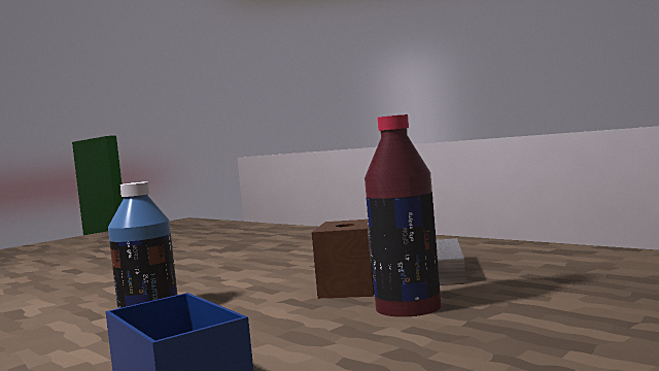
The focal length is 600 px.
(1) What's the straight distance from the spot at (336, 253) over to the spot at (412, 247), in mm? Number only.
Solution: 118
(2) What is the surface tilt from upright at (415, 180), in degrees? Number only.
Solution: 1
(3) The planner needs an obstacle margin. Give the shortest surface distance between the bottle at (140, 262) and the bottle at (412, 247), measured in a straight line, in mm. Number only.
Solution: 223
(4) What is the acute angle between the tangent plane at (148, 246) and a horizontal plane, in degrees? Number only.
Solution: 90
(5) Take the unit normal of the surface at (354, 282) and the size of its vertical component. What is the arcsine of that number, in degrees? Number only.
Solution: 0
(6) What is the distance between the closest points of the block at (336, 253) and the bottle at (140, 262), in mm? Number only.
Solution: 156
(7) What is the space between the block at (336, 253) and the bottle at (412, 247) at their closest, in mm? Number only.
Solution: 28
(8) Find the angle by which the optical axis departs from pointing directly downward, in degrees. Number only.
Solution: 86
